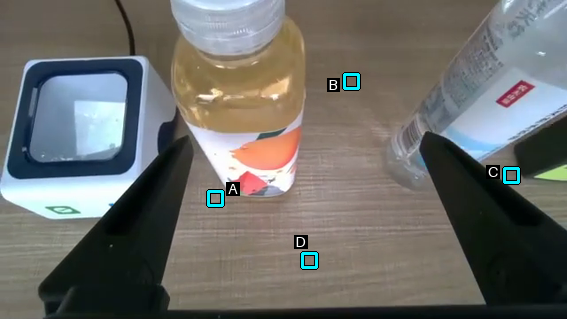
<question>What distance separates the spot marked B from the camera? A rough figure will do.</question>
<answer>about 294 millimetres</answer>
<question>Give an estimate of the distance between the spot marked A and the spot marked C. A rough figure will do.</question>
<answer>about 274 millimetres</answer>
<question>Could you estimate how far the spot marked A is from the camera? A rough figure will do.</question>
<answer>about 250 millimetres</answer>
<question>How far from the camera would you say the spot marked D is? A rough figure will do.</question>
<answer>about 234 millimetres</answer>
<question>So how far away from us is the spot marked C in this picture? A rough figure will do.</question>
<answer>about 266 millimetres</answer>
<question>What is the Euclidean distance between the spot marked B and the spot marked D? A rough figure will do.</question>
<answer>about 180 millimetres</answer>
